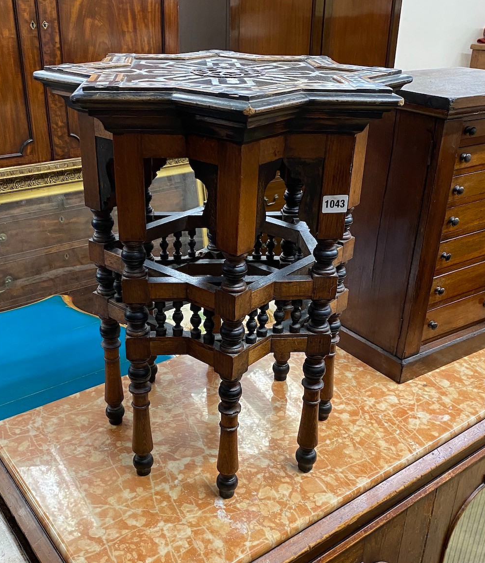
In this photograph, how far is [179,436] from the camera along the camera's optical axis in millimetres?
1186

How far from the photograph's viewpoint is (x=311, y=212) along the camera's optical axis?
884 millimetres

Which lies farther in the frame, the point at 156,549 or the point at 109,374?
the point at 109,374

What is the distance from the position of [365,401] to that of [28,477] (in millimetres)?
754

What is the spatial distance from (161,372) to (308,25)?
1571mm

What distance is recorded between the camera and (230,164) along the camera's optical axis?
2.48ft

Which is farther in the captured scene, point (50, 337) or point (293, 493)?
point (50, 337)

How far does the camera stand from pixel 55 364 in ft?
4.91

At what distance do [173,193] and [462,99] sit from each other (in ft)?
3.67

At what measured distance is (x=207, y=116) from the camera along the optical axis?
72 cm

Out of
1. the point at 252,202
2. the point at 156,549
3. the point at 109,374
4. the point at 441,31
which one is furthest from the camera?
the point at 441,31

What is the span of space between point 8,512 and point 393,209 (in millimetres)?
1050

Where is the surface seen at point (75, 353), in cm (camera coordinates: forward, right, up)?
(155, -47, -20)

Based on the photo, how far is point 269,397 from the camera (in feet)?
4.29

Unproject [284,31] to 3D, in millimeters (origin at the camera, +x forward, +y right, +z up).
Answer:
(2187, 166, 978)

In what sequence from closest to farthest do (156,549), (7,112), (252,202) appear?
1. (252,202)
2. (156,549)
3. (7,112)

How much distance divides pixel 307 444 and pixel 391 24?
2.10 metres

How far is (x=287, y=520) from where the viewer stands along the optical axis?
1.00 meters

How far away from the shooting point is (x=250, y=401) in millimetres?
1297

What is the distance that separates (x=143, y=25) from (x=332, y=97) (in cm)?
126

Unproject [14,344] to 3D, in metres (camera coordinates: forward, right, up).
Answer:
(1.57, -0.64, -0.18)

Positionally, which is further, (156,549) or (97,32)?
(97,32)

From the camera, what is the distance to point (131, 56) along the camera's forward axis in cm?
110
